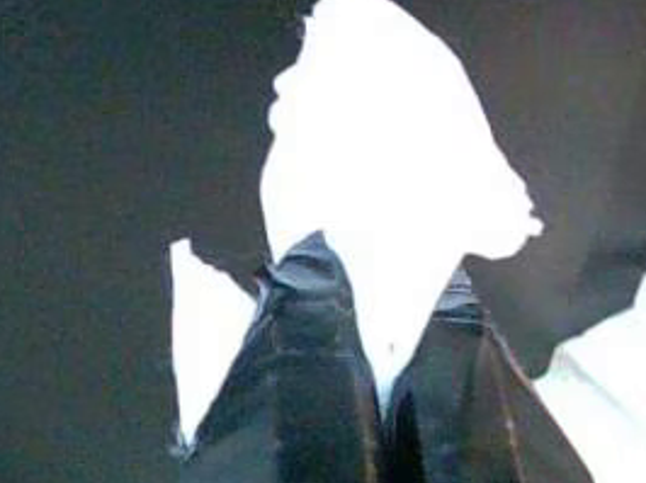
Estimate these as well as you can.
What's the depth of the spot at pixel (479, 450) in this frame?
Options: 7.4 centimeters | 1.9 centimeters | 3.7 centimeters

7.4 centimeters

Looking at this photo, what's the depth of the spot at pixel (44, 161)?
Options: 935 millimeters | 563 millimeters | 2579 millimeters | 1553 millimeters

563 millimeters

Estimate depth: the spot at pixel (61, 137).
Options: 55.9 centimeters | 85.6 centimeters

55.9 centimeters

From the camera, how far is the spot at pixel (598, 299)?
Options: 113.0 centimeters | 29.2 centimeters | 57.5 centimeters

113.0 centimeters

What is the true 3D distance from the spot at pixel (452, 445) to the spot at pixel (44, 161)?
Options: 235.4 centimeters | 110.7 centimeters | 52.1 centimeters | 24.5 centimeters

52.1 centimeters

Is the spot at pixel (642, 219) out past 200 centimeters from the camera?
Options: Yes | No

No

